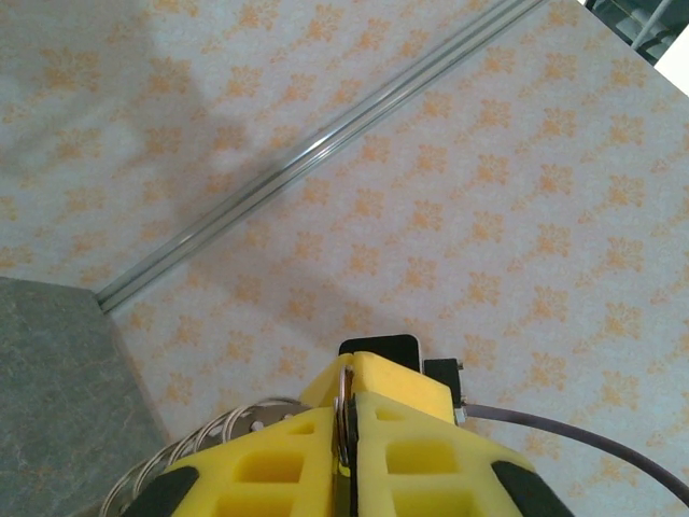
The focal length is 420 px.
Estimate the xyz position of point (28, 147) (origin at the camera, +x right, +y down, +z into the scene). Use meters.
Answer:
(-0.315, -0.114, 0.425)

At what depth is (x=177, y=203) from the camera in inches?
25.33

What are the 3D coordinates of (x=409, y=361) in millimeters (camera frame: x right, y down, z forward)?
(35, 51, 211)

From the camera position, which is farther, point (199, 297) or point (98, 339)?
point (199, 297)

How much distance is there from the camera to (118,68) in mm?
411

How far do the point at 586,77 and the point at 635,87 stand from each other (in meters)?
0.07

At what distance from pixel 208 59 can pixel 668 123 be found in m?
0.65

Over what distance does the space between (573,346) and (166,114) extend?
61.4 cm

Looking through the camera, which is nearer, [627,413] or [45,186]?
[45,186]

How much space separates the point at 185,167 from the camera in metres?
0.59

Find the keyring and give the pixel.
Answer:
[345, 415]

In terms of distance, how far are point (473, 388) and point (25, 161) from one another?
24.39 inches

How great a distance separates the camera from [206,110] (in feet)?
1.71

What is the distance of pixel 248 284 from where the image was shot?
27.79 inches

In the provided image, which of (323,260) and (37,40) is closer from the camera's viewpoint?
(37,40)

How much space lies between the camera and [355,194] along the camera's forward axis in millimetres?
698

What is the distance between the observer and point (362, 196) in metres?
0.69

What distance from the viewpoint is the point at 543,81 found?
66.9 cm
